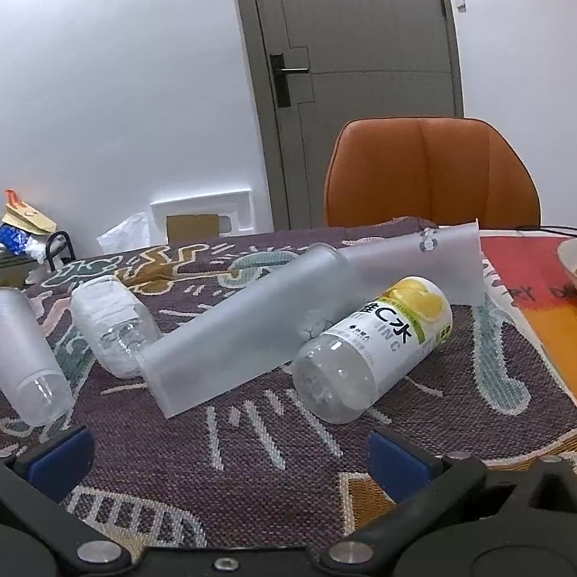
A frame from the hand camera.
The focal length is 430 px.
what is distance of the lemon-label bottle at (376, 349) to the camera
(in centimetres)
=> Looking through the camera, the lemon-label bottle at (376, 349) is about 26.8cm away.
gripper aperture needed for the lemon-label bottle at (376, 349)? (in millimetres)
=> The lemon-label bottle at (376, 349) has a width of 58mm.
